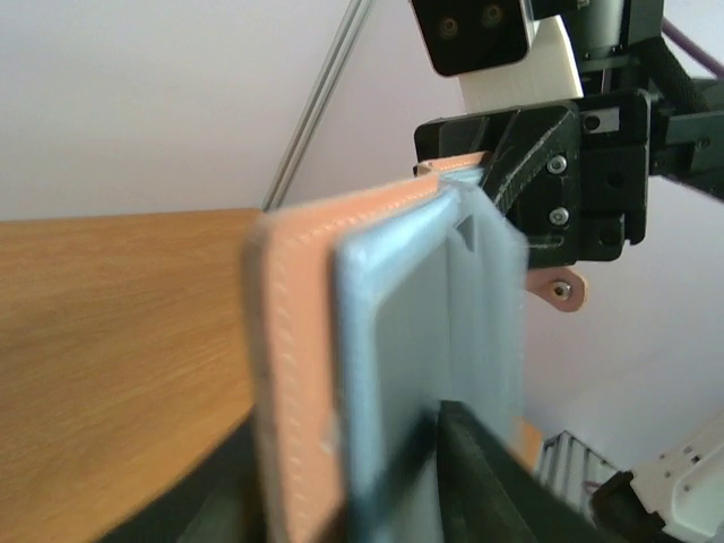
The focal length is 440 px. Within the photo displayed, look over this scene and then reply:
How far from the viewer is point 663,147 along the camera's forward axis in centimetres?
23.1

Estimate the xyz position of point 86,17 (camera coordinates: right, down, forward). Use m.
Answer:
(-0.308, -0.283, 0.496)

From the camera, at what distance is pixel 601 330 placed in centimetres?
71.8

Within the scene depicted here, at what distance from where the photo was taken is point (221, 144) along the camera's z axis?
0.77 metres

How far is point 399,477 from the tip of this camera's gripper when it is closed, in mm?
24

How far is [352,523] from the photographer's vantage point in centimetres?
6.1

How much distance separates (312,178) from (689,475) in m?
0.76

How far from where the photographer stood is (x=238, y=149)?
812 mm

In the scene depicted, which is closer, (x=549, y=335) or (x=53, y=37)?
(x=53, y=37)

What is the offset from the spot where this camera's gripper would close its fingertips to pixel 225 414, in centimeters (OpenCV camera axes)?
(-14.1, 12.1, 37.1)

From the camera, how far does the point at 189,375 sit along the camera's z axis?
1.604ft

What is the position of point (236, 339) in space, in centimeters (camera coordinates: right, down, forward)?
(-15.7, 9.3, 57.4)

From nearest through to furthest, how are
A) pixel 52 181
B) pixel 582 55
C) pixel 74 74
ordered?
pixel 582 55, pixel 74 74, pixel 52 181

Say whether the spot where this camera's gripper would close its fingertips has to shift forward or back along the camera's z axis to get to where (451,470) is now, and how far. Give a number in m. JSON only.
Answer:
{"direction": "back", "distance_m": 0.030}

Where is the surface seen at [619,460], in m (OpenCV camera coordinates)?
(0.440, 0.325, 0.739)

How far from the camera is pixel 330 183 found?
911 millimetres

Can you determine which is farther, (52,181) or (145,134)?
(145,134)

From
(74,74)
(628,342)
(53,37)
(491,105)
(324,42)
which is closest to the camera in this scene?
(491,105)

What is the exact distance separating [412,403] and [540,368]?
776mm

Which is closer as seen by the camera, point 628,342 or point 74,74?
point 74,74

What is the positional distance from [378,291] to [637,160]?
0.17 meters

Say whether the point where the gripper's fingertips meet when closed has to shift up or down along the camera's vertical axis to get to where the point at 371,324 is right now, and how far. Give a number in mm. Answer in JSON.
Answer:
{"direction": "up", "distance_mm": 26}

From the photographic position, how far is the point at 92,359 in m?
0.45

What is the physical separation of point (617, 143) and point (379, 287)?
0.16 metres

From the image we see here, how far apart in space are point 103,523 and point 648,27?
478mm

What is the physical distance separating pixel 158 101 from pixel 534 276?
0.61m

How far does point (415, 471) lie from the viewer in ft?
0.22
